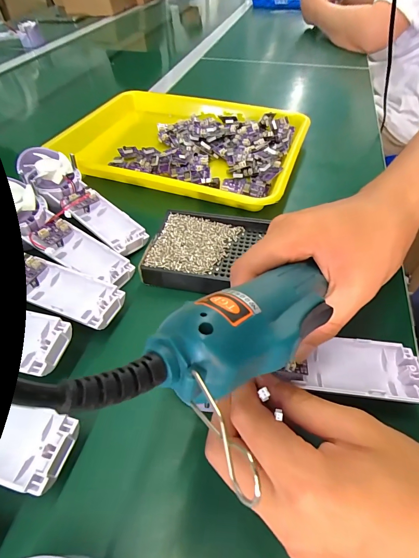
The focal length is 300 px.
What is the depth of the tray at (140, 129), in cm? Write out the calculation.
Edges: (44, 144), (286, 188)
Actual size ~ 37.3 cm
Size in the image = sqrt((286 - 44)**2 + (188 - 144)**2) = 246 px
Distance from the camera = focal length * actual size / size in the image = 300 * 37.3 / 246 = 45.5 cm
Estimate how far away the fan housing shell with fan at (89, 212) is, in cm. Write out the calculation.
Edges: (26, 150), (133, 253)
Actual size ~ 16.5 cm
Size in the image = sqrt((133 - 26)**2 + (253 - 150)**2) = 149 px
Distance from the camera = focal length * actual size / size in the image = 300 * 16.5 / 149 = 33.2 cm
